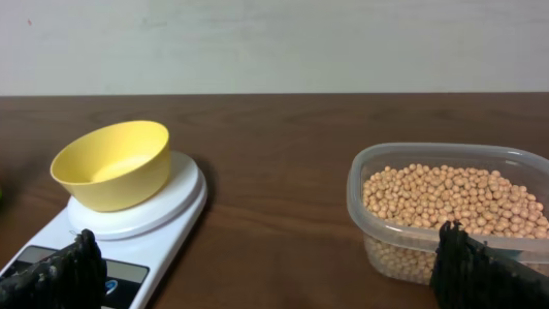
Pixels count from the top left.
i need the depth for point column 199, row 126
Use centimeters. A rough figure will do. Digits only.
55
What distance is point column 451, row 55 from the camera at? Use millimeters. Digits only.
517
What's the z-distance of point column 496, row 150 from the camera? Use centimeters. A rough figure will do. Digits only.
29
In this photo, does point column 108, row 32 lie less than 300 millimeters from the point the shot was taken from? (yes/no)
No
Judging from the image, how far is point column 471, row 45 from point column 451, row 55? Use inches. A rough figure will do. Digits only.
1
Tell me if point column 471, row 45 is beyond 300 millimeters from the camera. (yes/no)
Yes
